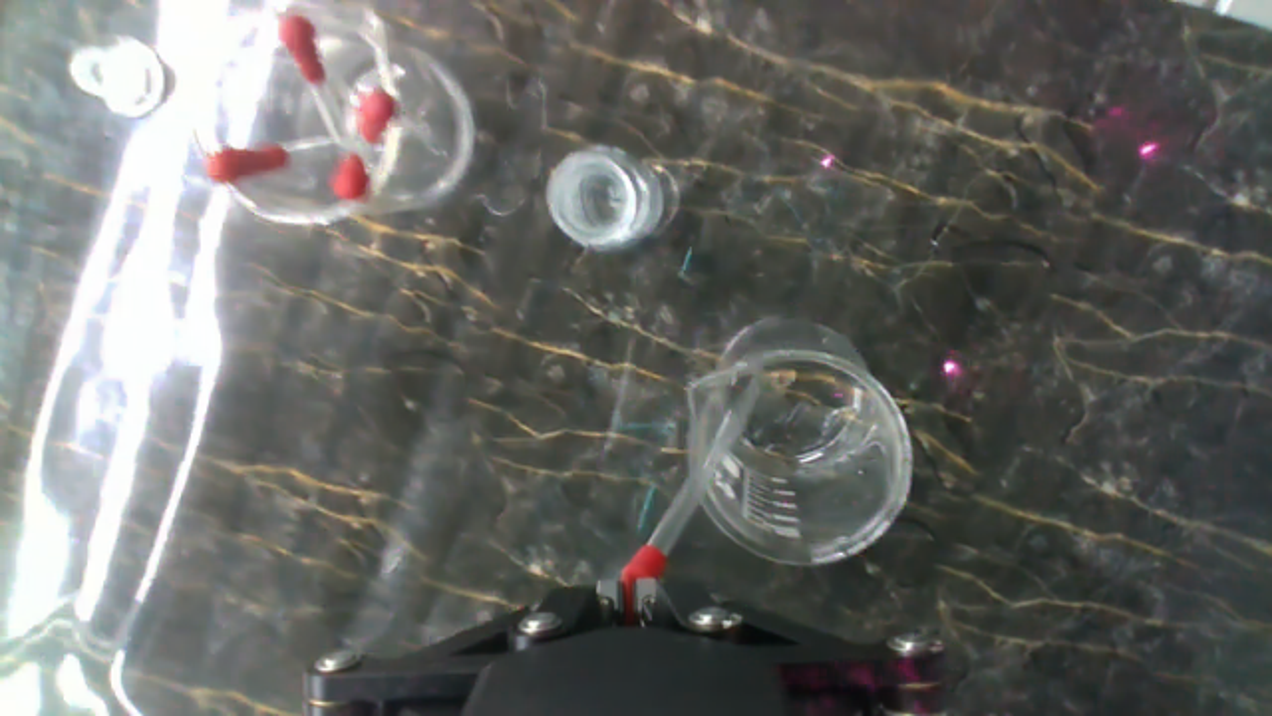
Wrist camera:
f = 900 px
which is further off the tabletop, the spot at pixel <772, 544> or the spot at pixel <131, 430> spot at pixel <772, 544>
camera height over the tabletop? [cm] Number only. 44.7
